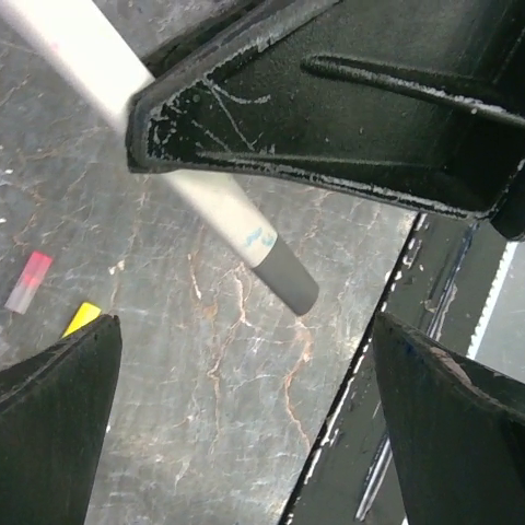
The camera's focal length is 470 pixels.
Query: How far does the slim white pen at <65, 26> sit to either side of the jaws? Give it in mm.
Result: left by 30 mm
